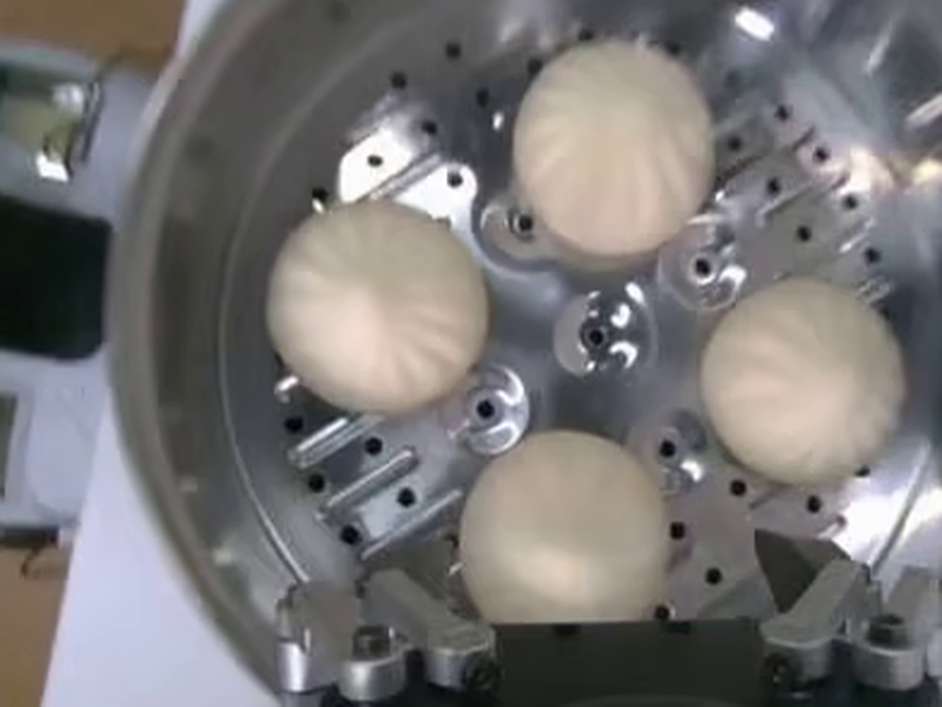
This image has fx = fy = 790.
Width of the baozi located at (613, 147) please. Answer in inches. Approximately 2.8 inches.
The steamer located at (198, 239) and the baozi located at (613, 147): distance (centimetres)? Approximately 14.3 centimetres.
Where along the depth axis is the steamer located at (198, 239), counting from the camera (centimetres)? Approximately 26.3 centimetres.
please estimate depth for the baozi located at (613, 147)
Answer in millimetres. Approximately 268 millimetres.
